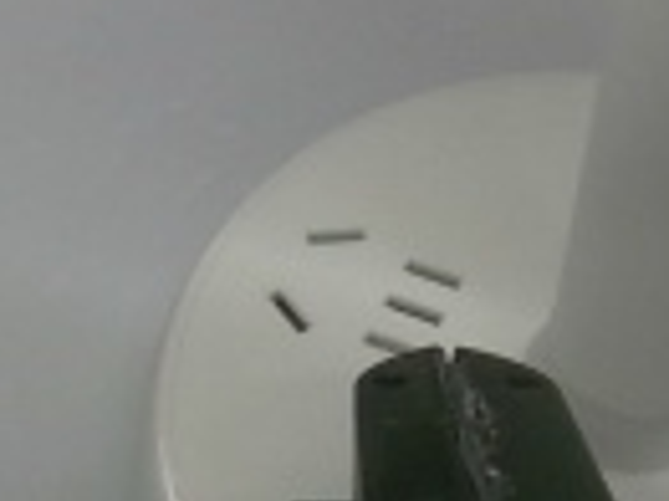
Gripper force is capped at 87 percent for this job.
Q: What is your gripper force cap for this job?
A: 87 percent
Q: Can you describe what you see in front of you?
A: I see a pale, rounded surface with several short, dark, narrow marks or slots on it, set against a plain grey background. A smooth, pale upright shape rises on the right. The dark tips of my gripper reach in from the bottom of the view.
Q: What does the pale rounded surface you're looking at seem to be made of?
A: Smooth plastic or painted metal, by its look
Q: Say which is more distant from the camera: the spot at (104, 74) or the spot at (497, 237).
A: the spot at (104, 74)
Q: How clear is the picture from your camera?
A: It's soft and rather blurry, with fine detail lost.
